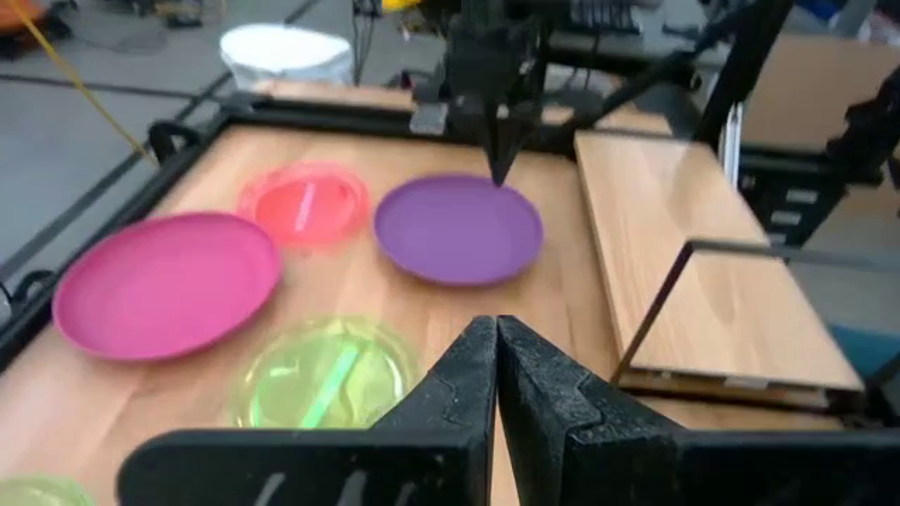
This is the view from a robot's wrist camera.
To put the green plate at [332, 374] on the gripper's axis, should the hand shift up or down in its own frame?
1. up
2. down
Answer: 2. down
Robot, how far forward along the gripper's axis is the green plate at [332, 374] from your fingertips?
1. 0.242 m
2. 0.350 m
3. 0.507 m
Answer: 1. 0.242 m
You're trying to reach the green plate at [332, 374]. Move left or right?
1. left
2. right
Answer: 1. left
